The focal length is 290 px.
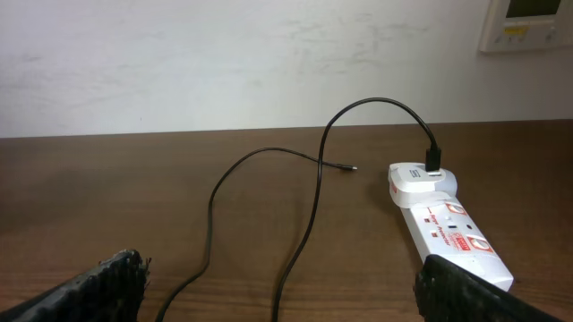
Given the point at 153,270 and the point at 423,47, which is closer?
the point at 153,270

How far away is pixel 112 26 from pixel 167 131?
0.226 metres

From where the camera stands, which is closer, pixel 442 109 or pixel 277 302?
pixel 277 302

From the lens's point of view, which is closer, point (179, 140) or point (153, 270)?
point (153, 270)

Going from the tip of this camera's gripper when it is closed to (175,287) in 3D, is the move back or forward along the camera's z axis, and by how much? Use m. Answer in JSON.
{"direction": "forward", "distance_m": 0.198}

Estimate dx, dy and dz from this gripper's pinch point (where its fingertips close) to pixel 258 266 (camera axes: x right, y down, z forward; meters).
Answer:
(-0.027, 0.079, 0.215)

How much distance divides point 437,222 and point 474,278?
0.270 metres

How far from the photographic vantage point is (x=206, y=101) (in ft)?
2.000

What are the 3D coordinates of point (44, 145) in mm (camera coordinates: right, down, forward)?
(-521, -32, 625)

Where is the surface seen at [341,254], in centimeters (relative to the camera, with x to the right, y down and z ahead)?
(6.3, 10.4, 31.8)

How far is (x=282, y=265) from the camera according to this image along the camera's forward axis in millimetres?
310

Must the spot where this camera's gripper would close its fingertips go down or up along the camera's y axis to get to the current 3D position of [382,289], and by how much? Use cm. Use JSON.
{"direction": "down", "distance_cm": 9.0}

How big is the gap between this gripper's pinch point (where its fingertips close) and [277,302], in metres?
0.202

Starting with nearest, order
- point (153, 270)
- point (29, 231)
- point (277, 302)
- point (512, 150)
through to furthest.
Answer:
point (277, 302) < point (153, 270) < point (29, 231) < point (512, 150)

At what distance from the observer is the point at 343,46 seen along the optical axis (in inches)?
21.38

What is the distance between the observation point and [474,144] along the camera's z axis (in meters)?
0.521

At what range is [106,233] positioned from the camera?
36.9cm

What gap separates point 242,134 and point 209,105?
0.093 m

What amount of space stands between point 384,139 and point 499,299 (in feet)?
1.711

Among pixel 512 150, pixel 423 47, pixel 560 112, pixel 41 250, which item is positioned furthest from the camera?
pixel 560 112

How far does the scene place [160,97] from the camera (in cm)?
61.0

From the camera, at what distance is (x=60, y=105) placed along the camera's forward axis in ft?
2.060

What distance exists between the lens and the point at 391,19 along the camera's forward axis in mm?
517

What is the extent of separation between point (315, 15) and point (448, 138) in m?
0.336

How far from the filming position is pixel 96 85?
0.603 meters

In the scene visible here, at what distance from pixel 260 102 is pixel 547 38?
0.532 meters

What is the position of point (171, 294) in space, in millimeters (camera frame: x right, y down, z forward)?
(-111, 133, 286)
